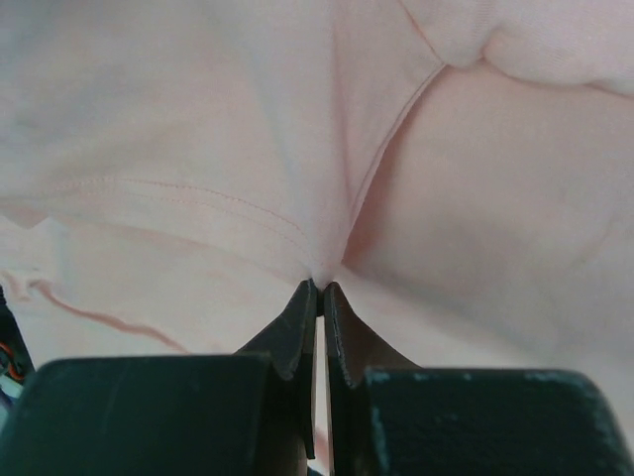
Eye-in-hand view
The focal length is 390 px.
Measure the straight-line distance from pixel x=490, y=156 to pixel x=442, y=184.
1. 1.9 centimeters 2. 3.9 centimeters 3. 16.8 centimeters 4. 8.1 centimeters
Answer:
1
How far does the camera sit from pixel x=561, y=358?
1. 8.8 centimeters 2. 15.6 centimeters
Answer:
2
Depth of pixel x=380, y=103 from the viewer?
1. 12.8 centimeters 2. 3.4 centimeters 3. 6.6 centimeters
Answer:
1
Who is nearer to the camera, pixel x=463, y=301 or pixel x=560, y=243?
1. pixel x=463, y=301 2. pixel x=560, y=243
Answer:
2
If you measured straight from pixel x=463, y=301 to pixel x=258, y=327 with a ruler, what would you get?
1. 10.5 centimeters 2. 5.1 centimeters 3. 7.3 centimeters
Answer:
1
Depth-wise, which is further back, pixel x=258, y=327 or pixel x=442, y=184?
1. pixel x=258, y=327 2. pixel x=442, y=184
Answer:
1
